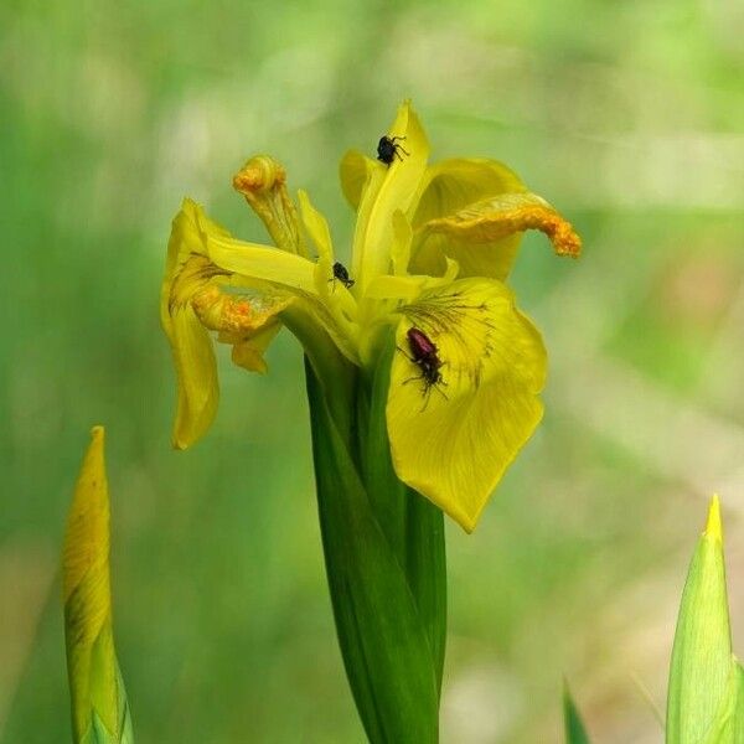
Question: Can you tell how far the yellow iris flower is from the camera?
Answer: 0.41 m

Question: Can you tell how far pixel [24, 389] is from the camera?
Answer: 0.54 m

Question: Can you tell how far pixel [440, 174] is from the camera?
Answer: 0.43 m

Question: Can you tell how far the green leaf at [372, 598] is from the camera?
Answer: 0.40 m

